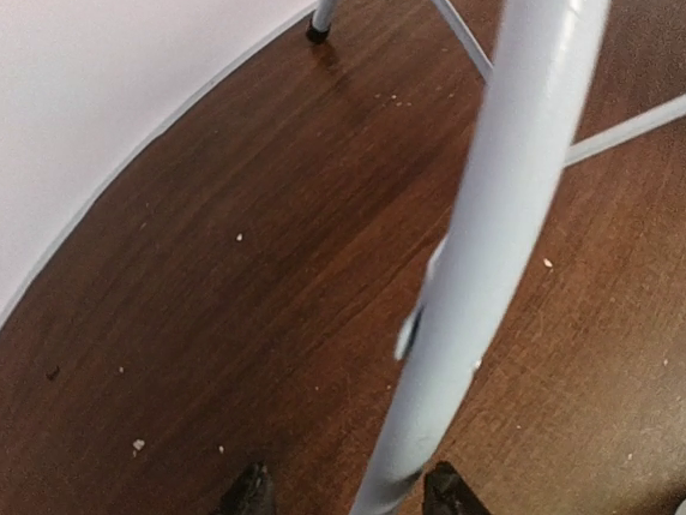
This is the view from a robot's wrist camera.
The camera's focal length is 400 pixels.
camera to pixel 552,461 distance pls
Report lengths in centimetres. Around 15.9 centimetres
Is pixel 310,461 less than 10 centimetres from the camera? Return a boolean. False
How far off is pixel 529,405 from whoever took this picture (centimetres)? Around 17.3 centimetres
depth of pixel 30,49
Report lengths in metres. Around 0.200 metres
